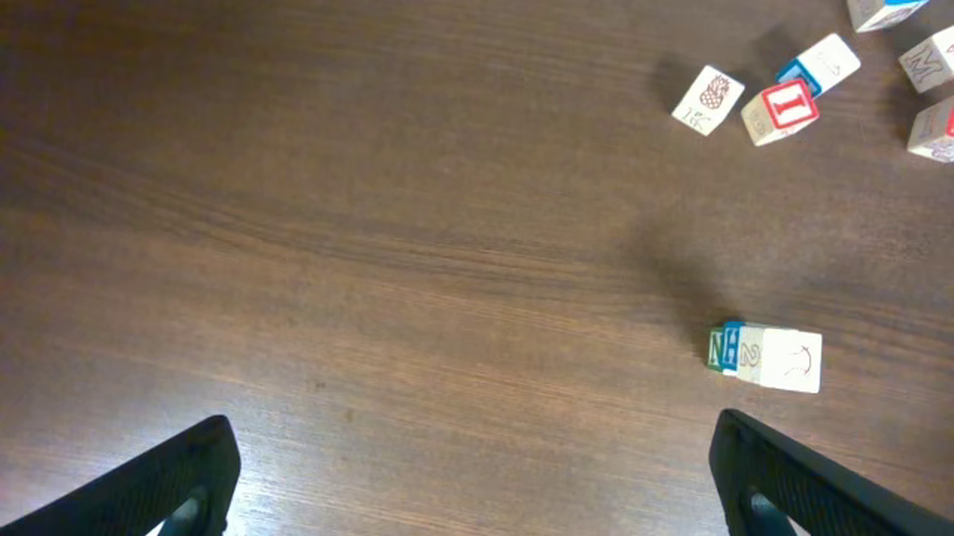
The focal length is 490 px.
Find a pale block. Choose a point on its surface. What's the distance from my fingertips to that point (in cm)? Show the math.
Where the fingertips would meet: pixel (473, 440), depth ~ 9.5 cm
Pale block: pixel (713, 94), depth ~ 32.8 cm
Forward = object depth - fingertip depth = 32.8 - 9.5 = 23.3 cm
Right of the fingertips ~ 16.1 cm
Down from the fingertips ~ -15.3 cm
Straight-line distance = sqrt(forward**2 + right**2 + down**2) = sqrt(23.3**2 + 16.1**2 + (-15.3)**2) = 32.2 cm
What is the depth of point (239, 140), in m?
0.386
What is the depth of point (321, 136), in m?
0.381
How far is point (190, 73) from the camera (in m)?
0.396
